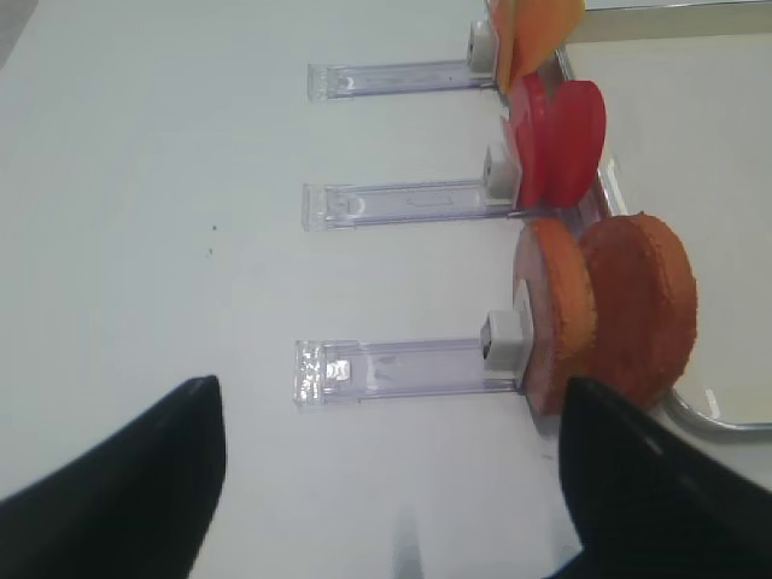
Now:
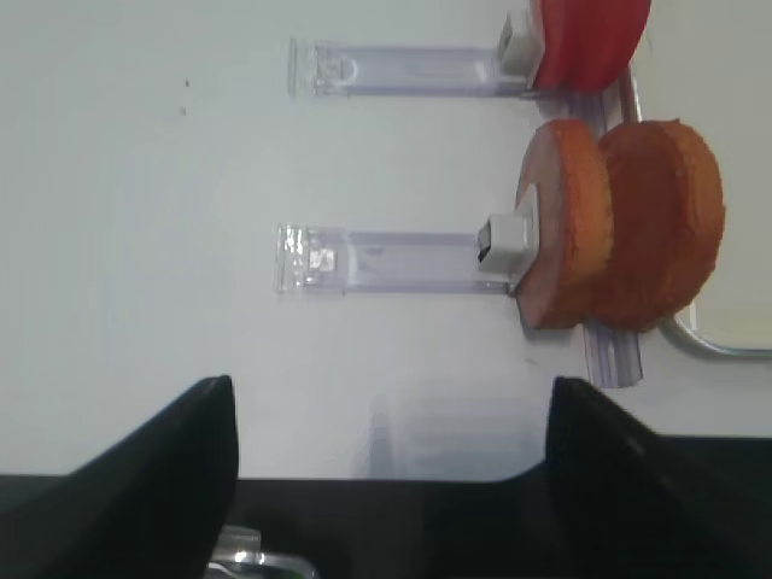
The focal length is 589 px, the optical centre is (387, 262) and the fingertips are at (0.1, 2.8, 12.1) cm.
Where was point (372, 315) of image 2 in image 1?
[388, 420]
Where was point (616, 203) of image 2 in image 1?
[596, 284]
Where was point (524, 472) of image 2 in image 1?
[564, 566]
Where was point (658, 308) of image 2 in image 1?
[654, 379]
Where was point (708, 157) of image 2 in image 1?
[672, 238]
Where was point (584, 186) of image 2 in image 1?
[562, 268]
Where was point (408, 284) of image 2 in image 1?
[420, 387]
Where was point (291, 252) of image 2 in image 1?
[308, 365]
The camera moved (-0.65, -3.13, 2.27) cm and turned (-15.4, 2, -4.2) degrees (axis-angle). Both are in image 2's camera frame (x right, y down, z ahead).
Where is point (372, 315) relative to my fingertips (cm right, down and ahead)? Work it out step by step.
Same point in image 1: (388, 420)
Lens distortion: small
Corrected for the turn = (388, 420) rotated by (15.4, -2, 4.2) degrees = (362, 257)
Parallax in y = 257 - 315 = -58 px
Pixels from centre = 257 - 262 = -5 px
Depth = (focal length * move down - pixels from centre * move ahead) / parallax = (589 * (-3.13) - (-5) * 2.27) / (-58) = (-1843.57 - (-11.35)) / (-58) = -1832.22 / (-58) = 31.6 cm
Right of the camera = (x - centre x) * depth / focal length = (372 - 387) * 31.6 / 589 = -0.8 cm
Down from the camera = (y - centre y) * depth / focal length = (315 - 262) * 31.6 / 589 = 2.8 cm
Offset = (right, down, depth) - fingertips = (-0.8, 2.8, 31.6) - (0.1, 2.8, 12.1) = (-0.9, 0.0, 19.5) cm
Between the fingers? no
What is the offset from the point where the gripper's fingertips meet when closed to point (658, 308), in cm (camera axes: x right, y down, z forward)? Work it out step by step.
Same point in image 1: (654, 379)
Lens distortion: small
Corrected for the turn = (654, 379) rotated by (15.4, -2, 4.2) degrees = (621, 236)
Parallax in y = 236 - 308 = -72 px
Pixels from centre = 236 - 262 = -26 px
Depth = (focal length * move down - pixels from centre * move ahead) / parallax = (589 * (-3.13) - (-26) * 2.27) / (-72) = (-1843.57 - (-59.02)) / (-72) = -1784.55 / (-72) = 24.8 cm
Right of the camera ≈ 11.2 cm
Down from the camera ≈ 1.9 cm
Offset = (right, down, depth) - fingertips = (11.2, 1.9, 24.8) - (0.1, 2.8, 12.1) = (11.1, -0.9, 12.7) cm
Between the fingers? no
